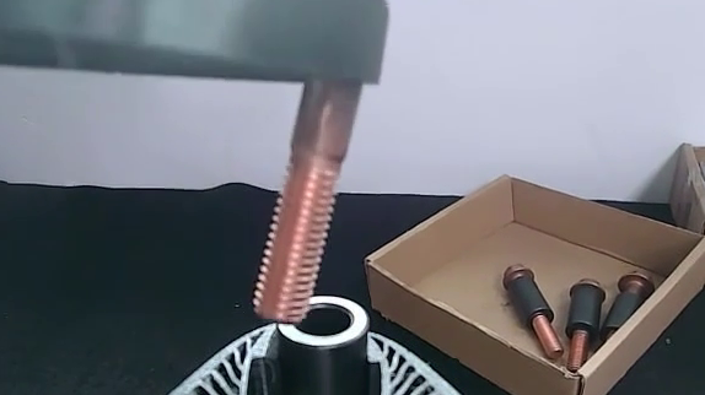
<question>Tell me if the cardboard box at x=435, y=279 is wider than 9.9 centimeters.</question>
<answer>yes</answer>
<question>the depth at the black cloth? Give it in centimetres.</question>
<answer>47.1 centimeters</answer>
